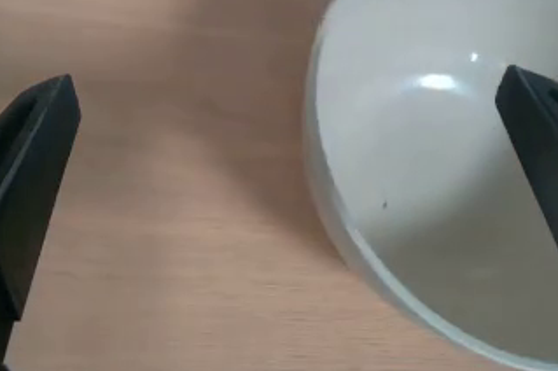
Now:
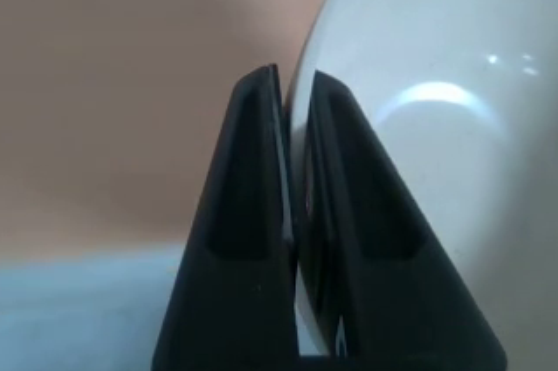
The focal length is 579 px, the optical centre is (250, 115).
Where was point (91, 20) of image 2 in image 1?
[214, 130]
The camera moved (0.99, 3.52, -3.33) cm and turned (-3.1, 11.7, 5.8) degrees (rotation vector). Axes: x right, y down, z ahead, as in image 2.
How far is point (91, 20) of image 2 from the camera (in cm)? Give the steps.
Same point in image 1: (214, 130)
Lens distortion: small
Corrected for the turn = (214, 130) rotated by (3.1, -11.7, -5.8) degrees = (92, 108)
Disparity in y = 108 − 20 = 88 px
Pixels from centre = 108 − 115 = -7 px
Depth = (focal length × move down − pixels from centre × move ahead) / disparity = (579 × 3.52 − (-7) × (-3.33)) / 88 = (2038.08 − 23.31) / 88 = 2014.77 / 88 = 22.9 cm
